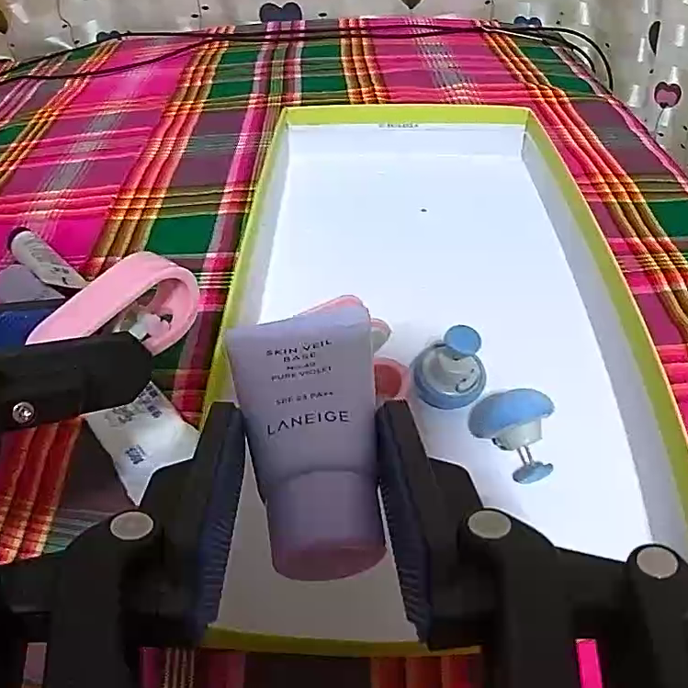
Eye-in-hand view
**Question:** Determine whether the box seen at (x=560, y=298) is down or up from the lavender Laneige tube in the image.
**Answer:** up

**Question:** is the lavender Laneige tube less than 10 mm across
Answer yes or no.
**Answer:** No.

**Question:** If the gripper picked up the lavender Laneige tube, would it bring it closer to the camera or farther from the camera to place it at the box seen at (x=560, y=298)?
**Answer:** farther

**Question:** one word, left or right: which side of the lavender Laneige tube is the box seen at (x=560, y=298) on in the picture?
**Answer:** right

